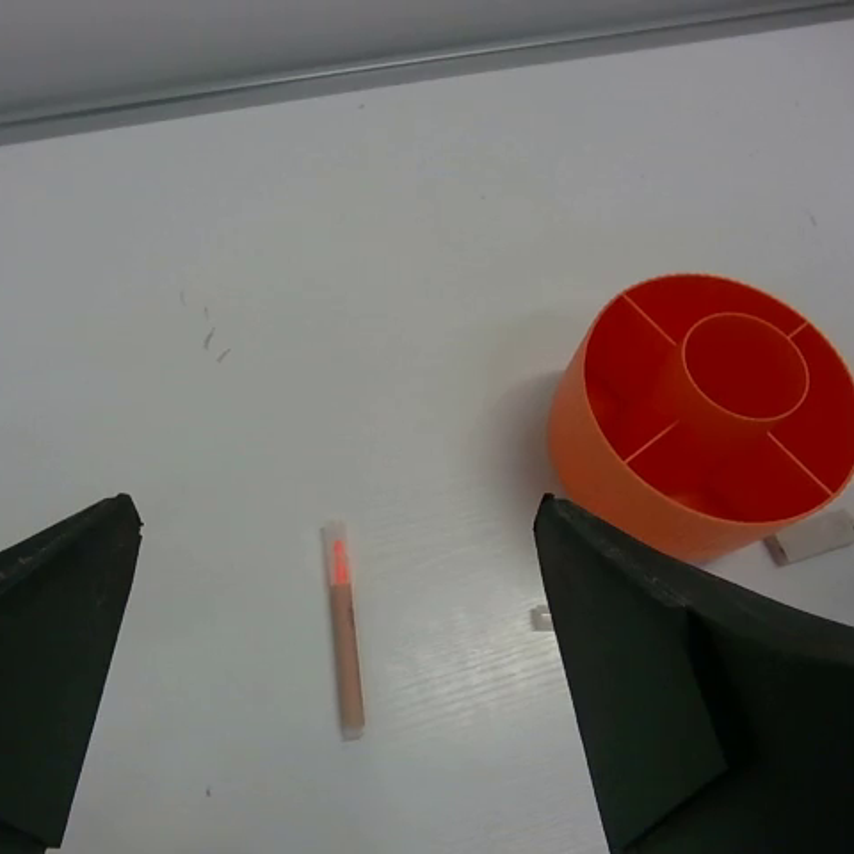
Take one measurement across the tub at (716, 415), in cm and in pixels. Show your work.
Physical size ≈ 15.5 cm
Edge pixels: (581, 345), (838, 495)
Apparent size = √((838 − 581)² + (495 − 345)²) = 298 px
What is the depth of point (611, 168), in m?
0.557
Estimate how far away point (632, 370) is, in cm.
41.1
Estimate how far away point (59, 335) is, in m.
0.469
